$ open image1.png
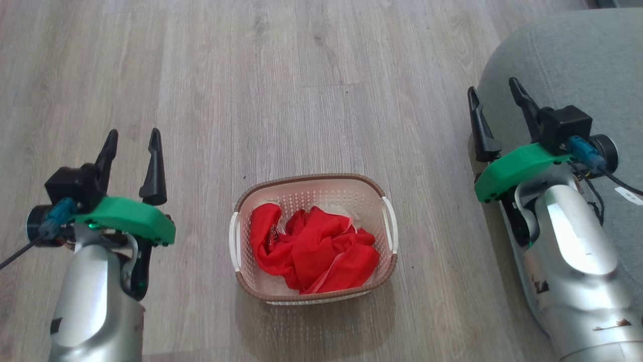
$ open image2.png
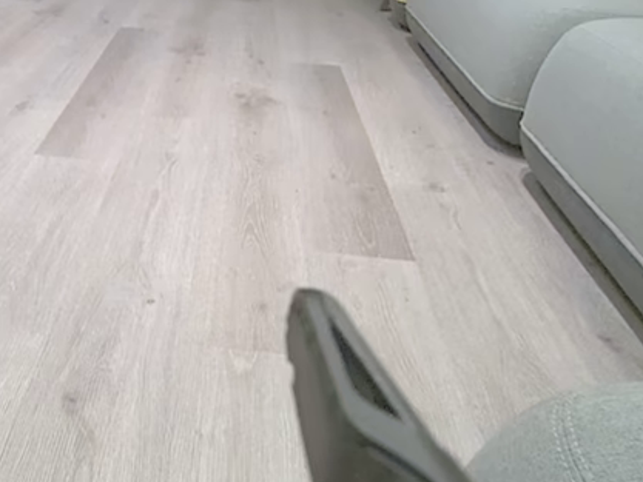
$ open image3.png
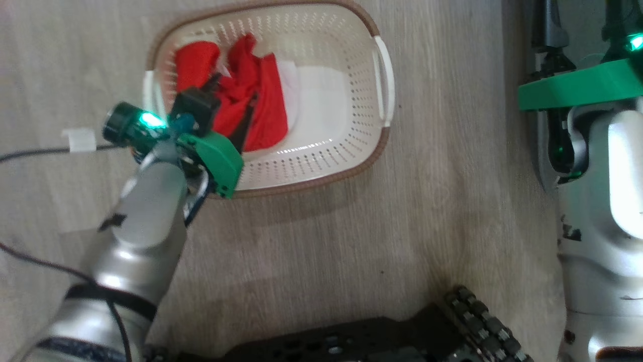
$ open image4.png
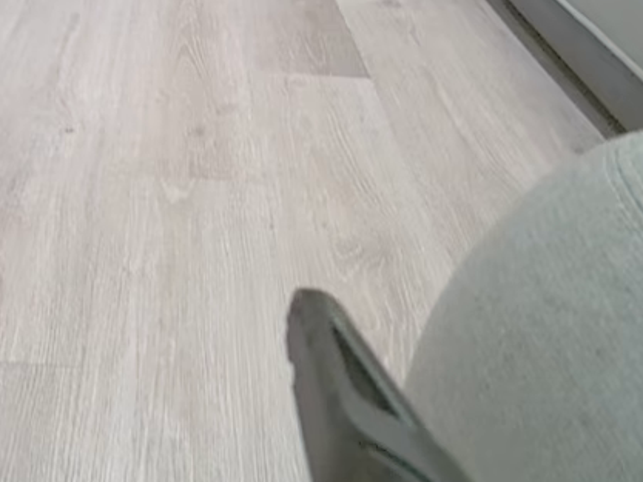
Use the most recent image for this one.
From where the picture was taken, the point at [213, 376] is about 0.67 metres away.
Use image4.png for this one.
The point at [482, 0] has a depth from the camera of 1.55 metres.
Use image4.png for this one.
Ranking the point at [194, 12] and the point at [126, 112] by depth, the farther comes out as the point at [194, 12].
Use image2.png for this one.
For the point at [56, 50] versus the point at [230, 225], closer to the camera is the point at [230, 225].
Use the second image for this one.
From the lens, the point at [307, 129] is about 1.92 metres away.
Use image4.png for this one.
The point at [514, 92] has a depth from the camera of 1.23 metres.
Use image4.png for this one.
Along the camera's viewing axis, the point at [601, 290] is 0.32 metres out.
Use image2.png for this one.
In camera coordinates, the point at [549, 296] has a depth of 1.36 metres.
